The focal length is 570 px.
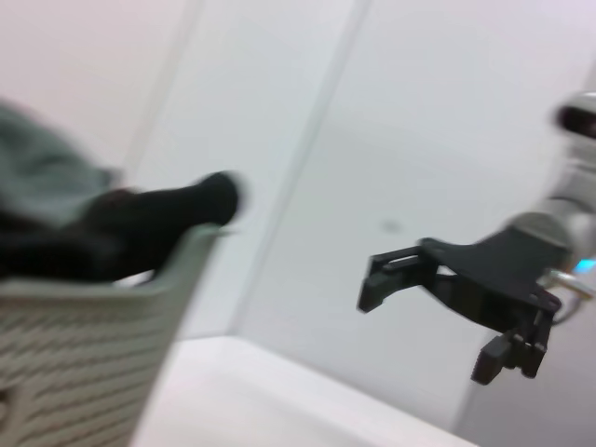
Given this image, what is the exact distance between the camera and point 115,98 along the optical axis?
0.541m

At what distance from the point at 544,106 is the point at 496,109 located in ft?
0.224

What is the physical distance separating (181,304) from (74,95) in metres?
0.292

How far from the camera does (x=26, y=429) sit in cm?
22.1

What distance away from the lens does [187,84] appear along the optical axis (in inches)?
24.46

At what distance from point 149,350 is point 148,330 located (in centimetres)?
1.4

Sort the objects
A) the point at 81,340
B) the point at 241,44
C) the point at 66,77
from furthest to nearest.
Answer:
the point at 241,44 → the point at 66,77 → the point at 81,340

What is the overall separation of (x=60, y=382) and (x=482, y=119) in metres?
0.798

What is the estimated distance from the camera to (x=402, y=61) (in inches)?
35.85

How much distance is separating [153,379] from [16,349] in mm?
103

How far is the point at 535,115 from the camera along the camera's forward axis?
87.3cm

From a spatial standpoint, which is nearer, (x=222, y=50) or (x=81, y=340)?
(x=81, y=340)

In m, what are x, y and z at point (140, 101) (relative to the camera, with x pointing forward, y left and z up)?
(0.569, 0.151, 0.124)

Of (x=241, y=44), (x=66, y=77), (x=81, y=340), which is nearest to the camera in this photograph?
(x=81, y=340)

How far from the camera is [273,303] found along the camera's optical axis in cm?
93.3

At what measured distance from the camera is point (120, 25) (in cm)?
52.1

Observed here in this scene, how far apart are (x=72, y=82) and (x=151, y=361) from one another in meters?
0.308

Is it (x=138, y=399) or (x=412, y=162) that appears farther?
(x=412, y=162)

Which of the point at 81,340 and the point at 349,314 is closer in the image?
the point at 81,340

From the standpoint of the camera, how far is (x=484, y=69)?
2.917 ft

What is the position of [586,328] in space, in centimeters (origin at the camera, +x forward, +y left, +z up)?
(82.9, -42.6, -14.8)

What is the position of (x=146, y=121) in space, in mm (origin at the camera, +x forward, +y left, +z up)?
(584, 149, 107)

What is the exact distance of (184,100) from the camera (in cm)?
62.4
